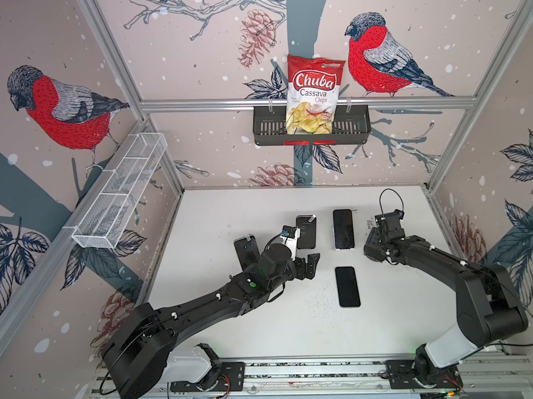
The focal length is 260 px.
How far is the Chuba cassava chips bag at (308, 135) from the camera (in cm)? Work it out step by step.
True span ≈ 15.3 cm
Endpoints: (286, 135), (330, 135)
Span in pixels = 330 - 286 = 44 px
Depth = focal length × true span / span in pixels = 260 × 15.3 / 44 = 90.4 cm
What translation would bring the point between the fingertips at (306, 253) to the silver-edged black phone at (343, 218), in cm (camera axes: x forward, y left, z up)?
15.8, -14.4, 10.3
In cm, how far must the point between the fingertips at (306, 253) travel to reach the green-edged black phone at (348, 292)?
23.2
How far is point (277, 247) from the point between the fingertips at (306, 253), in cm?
19.9
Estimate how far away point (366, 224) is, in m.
1.103
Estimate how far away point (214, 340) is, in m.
0.821
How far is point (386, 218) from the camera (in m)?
0.747
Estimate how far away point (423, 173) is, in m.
1.229
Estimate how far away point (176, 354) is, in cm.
53.3
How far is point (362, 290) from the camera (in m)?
0.914
